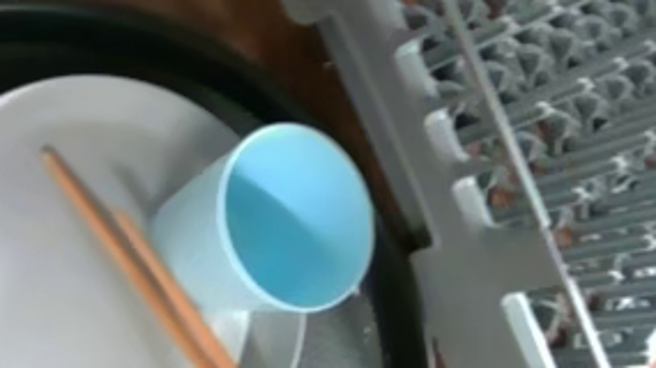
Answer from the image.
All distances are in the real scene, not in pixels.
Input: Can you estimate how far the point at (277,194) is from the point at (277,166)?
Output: 0.5 inches
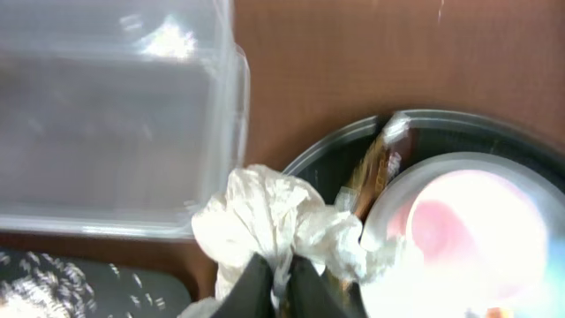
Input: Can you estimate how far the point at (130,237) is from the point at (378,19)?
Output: 13.3 inches
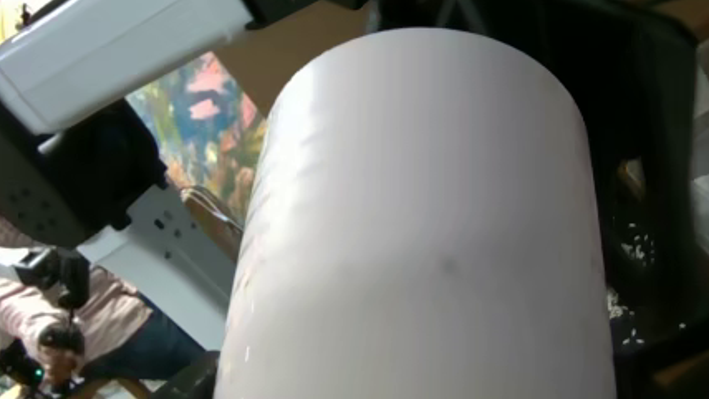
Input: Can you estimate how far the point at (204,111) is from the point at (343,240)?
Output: 101.1 inches
